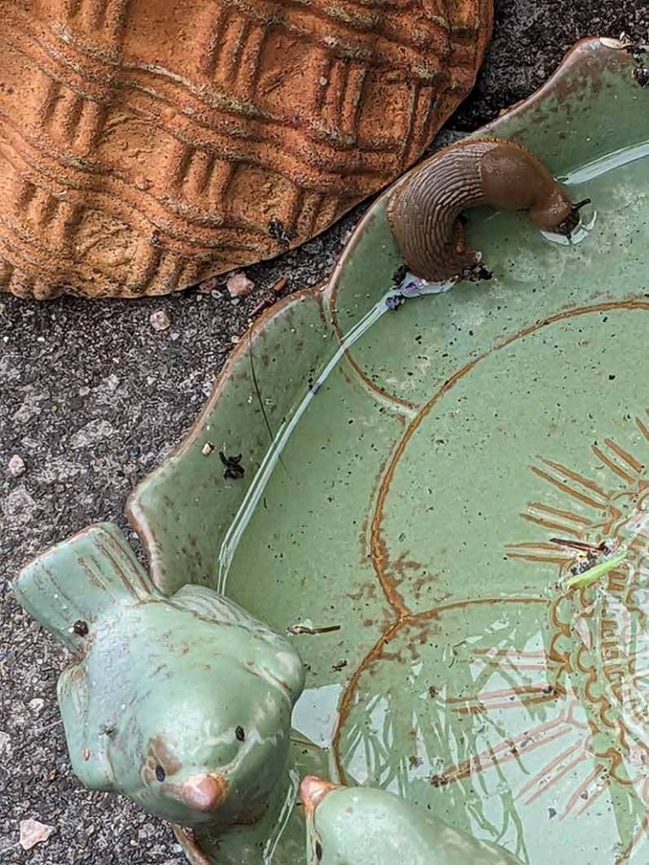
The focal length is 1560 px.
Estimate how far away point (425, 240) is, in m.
0.486
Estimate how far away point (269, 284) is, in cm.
52.3
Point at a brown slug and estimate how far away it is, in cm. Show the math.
Pixel: (471, 188)
Opposite edges: (393, 233), (550, 175)
Size in pixels = sqrt((550 - 393)**2 + (233 - 175)**2) = 167 px
Actual size ~ 5.3 cm
Depth = focal length * actual size / size in pixels = 1560 * 5.3 / 167 = 49.5 cm
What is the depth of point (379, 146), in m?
0.500
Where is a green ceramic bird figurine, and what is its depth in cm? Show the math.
Pixel: (165, 685)
Opposite edges: (50, 550), (265, 809)
Size in pixels = sqrt((265 - 50)**2 + (809 - 550)**2) = 337 px
Actual size ~ 9.0 cm
Depth = focal length * actual size / size in pixels = 1560 * 9.0 / 337 = 41.7 cm
